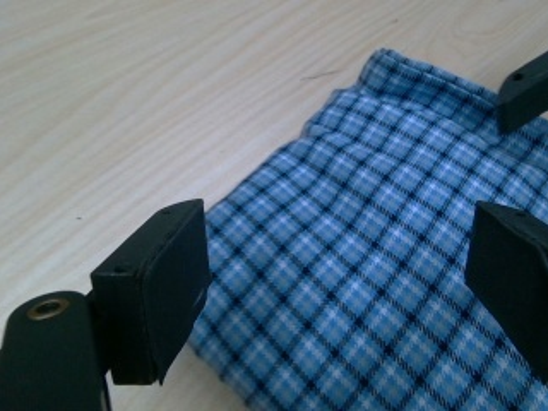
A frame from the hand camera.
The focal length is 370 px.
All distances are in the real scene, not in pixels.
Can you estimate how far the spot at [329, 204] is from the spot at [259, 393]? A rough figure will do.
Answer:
66 mm
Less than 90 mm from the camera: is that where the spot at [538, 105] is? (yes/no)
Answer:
no
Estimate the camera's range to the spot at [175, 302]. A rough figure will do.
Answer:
74 mm
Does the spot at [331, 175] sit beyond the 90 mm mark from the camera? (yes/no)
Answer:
yes
